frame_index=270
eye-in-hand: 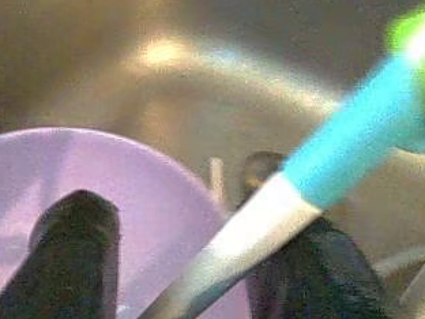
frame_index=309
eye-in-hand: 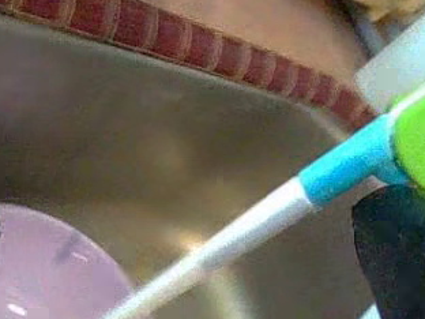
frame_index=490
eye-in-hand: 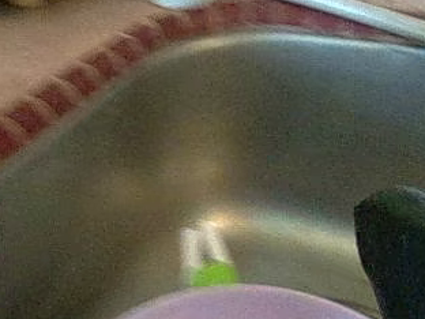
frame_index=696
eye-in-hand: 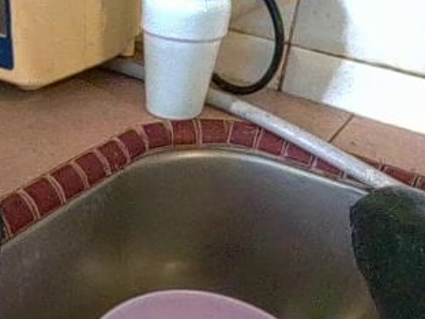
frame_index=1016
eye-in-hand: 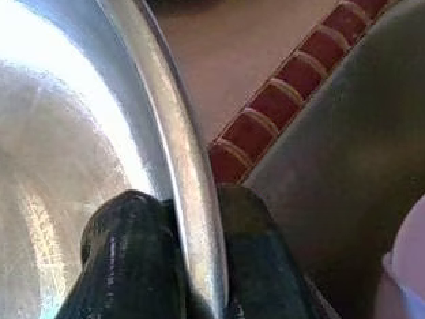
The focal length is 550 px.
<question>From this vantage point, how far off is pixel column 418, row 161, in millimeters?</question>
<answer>It's roughly 277 mm from the lens.</answer>
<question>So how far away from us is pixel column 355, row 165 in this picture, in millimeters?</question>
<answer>Depth: 258 mm.</answer>
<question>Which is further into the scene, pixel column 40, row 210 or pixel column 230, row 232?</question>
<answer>Pixel column 40, row 210, by depth.</answer>
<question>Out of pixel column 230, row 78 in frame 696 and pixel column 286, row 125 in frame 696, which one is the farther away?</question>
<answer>Pixel column 230, row 78 in frame 696 is further.</answer>
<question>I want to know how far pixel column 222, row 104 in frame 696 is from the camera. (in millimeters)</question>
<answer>Close to 358 mm.</answer>
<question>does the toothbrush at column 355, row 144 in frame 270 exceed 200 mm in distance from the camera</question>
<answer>no</answer>
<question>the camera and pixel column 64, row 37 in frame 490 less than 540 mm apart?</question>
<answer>yes</answer>
